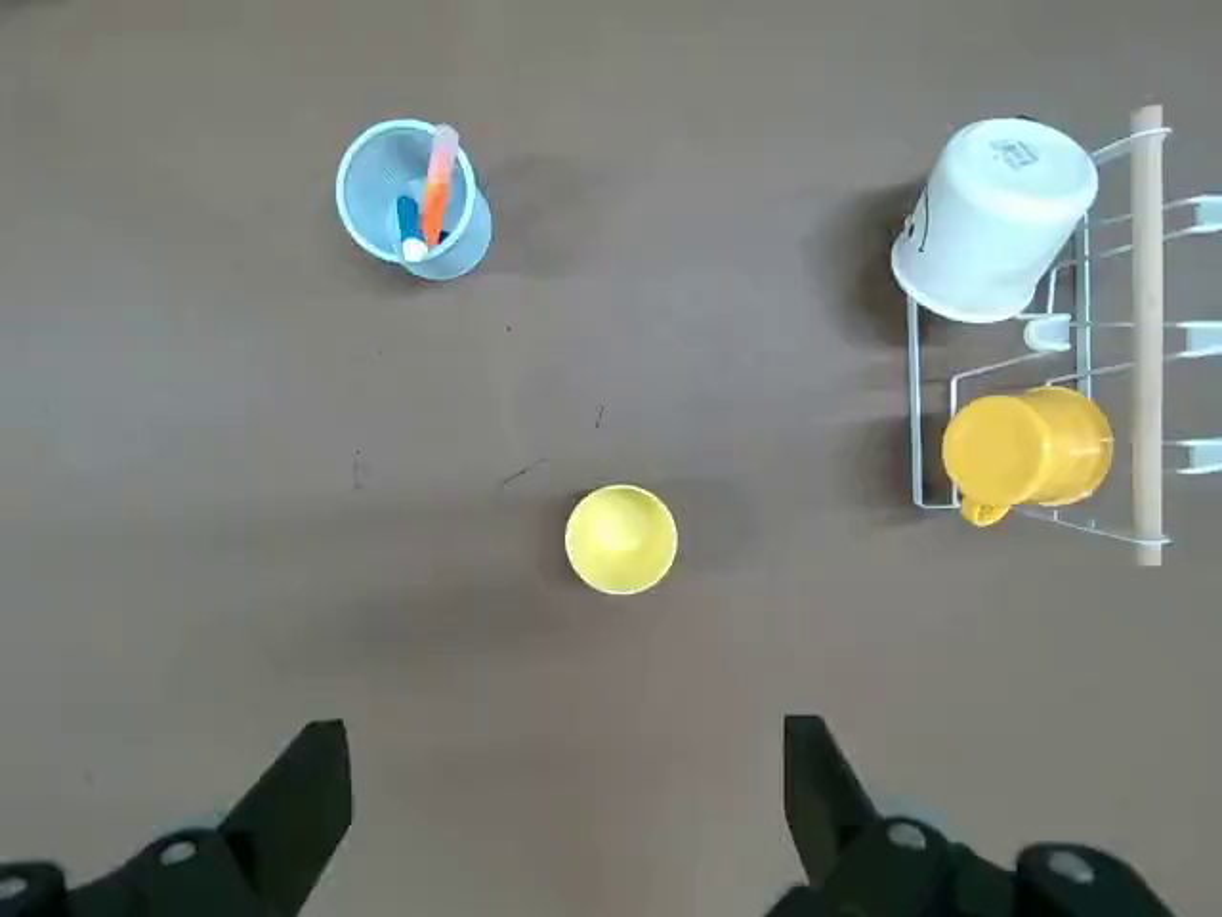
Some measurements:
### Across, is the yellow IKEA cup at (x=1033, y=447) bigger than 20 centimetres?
No

